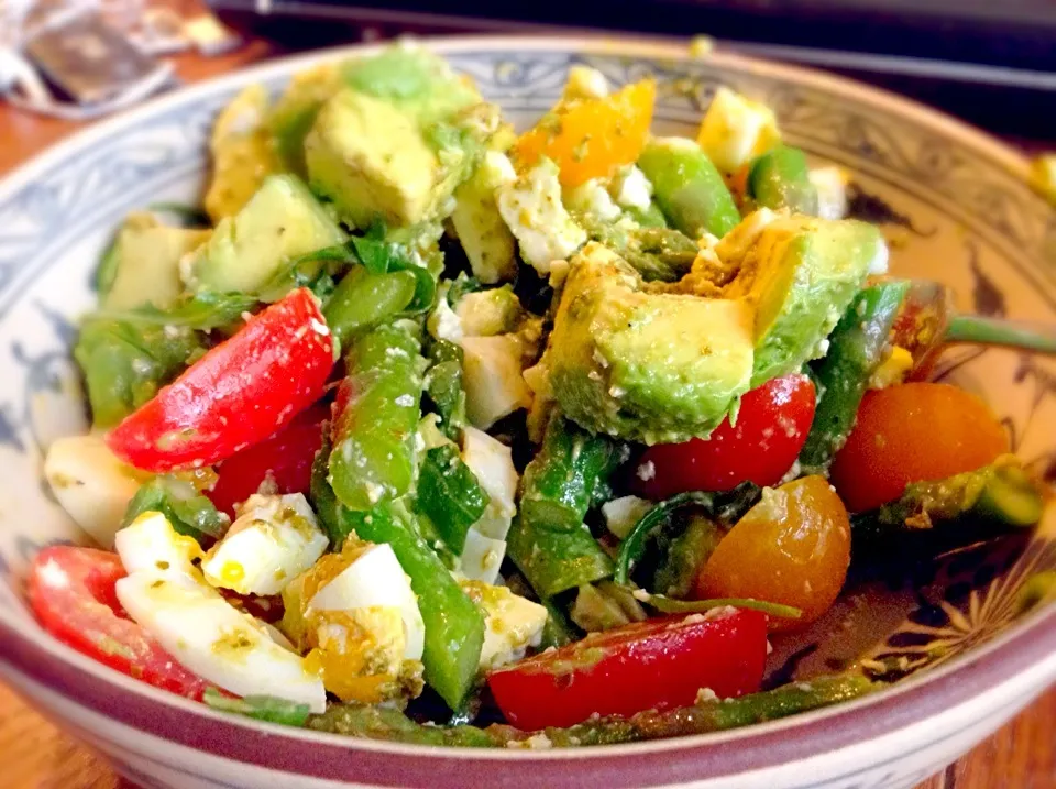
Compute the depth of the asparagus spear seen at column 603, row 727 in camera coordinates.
8.0 inches
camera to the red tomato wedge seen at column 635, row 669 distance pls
8.4 inches
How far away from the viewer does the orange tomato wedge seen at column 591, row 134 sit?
10.6 inches
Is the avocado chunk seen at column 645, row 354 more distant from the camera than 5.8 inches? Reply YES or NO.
YES
